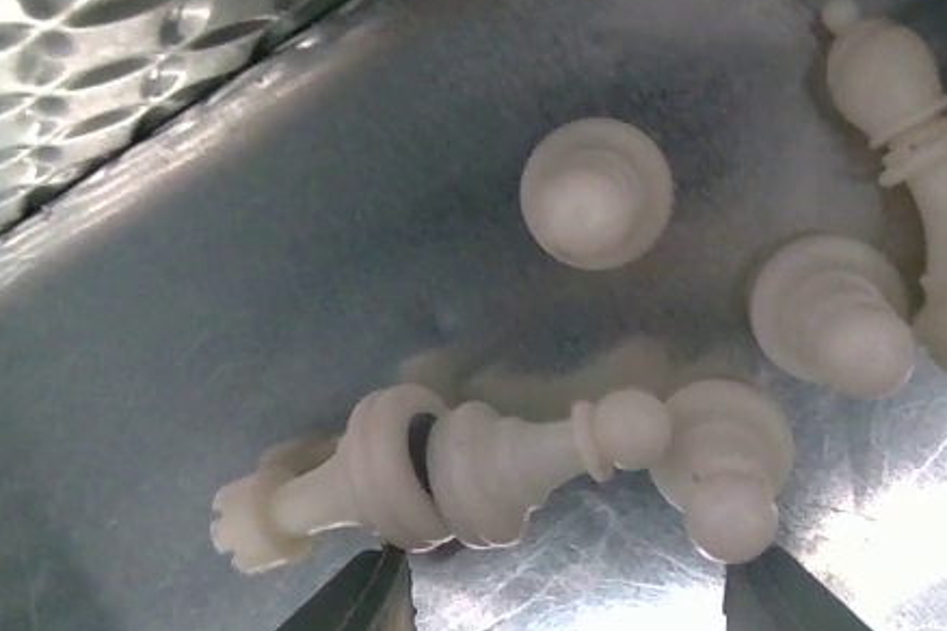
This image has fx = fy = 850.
1. Please give the three-axis offset from the jaws to the pawn near (498, 467). Measure in centimetres. Answer in JSON. Positive means right and down and forward.
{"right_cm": -0.8, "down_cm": -1.8, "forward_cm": -0.1}
